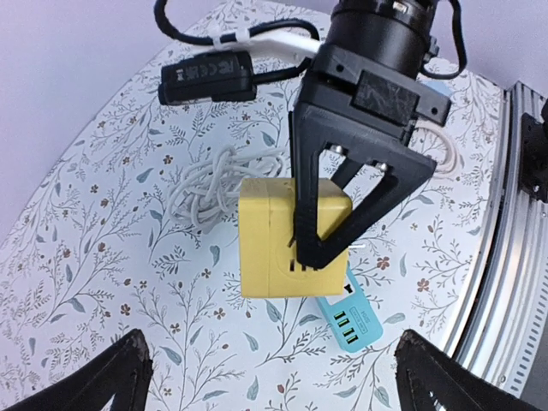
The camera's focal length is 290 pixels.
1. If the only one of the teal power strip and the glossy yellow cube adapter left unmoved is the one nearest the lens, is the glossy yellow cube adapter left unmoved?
Yes.
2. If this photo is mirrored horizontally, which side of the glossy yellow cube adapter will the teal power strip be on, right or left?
Left.
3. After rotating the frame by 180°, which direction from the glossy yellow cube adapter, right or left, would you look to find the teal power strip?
Left.
